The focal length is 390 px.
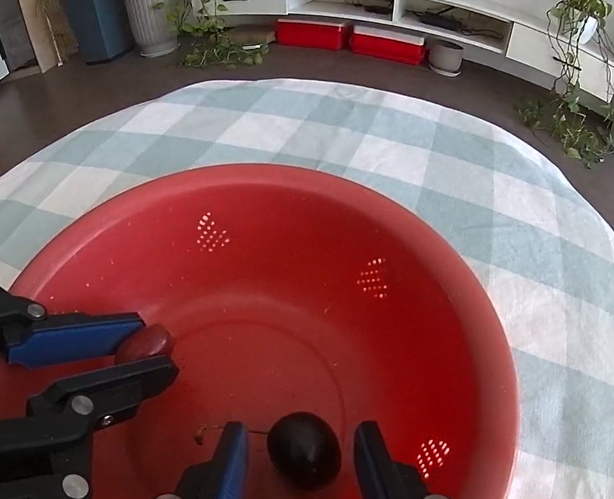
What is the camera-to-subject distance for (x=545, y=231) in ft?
0.779

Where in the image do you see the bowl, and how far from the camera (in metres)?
(298, 173), 0.174 metres

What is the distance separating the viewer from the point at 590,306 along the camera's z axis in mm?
194

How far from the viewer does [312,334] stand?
0.575 ft

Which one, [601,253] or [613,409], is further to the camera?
[601,253]

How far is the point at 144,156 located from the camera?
0.947ft

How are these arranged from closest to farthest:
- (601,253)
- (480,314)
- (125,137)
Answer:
(480,314) < (601,253) < (125,137)

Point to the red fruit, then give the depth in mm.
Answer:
[148, 340], 138 mm

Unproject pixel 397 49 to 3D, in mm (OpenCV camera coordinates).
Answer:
(430, -999, 1670)

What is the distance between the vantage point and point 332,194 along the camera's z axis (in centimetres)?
16.6

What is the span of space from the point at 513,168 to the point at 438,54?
1651 mm

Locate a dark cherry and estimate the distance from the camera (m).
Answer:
(303, 450), 0.108 m

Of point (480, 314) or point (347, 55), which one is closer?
point (480, 314)

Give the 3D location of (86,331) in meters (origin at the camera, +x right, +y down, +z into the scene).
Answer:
(-0.081, 0.026, 0.122)

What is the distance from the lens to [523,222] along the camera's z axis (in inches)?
9.52

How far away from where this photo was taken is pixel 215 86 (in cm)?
38.6

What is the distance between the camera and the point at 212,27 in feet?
5.571

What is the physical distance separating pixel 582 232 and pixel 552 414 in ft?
0.531

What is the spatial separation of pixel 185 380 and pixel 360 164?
0.627 feet

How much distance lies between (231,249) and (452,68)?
1860 mm
